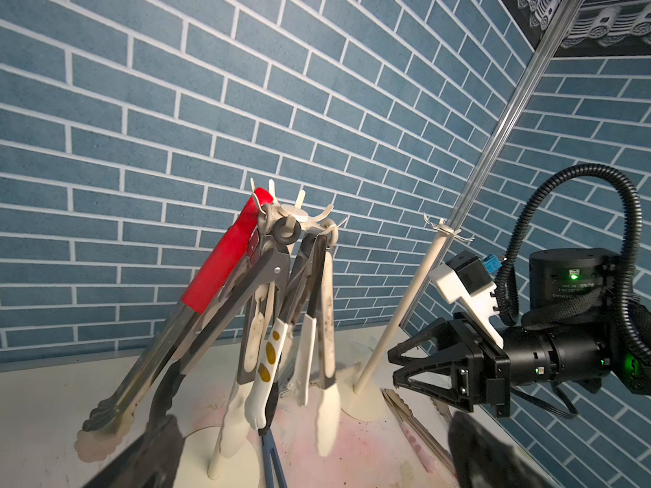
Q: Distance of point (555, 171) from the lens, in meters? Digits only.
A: 0.747
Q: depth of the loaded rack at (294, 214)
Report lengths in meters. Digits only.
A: 0.240
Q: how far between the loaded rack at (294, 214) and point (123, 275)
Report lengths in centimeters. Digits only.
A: 43.8
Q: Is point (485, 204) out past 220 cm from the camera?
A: no
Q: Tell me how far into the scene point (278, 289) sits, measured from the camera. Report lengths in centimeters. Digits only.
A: 23.4
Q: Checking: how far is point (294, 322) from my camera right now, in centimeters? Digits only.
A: 24.2
